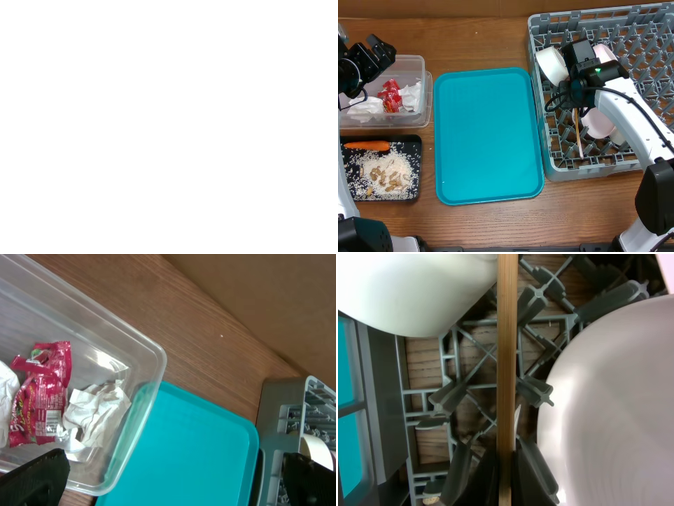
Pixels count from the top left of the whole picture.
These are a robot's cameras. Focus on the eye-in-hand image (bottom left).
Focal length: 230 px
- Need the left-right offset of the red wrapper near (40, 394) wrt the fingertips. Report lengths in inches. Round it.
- For the red wrapper near (40, 394): 7 inches left.
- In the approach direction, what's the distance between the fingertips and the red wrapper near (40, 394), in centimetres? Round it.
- Around 18 centimetres to go.
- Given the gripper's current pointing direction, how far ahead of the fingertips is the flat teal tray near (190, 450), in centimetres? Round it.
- 25 centimetres in the pointing direction.
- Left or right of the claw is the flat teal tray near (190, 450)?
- Looks like right.
